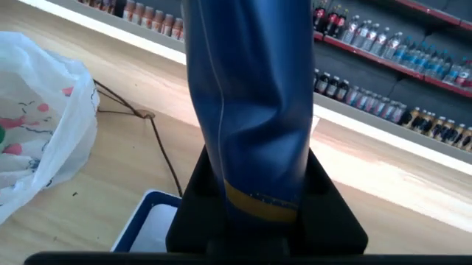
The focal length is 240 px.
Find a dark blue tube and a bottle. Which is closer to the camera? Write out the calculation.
Dark blue tube: pixel (251, 110), depth ≈ 5.6 cm
Bottle: pixel (380, 40), depth ≈ 171.6 cm
Comparison: 5.6 < 171.6
Closer to the camera: dark blue tube
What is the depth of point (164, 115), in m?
0.631
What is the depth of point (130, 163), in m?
0.427
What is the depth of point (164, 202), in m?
0.272
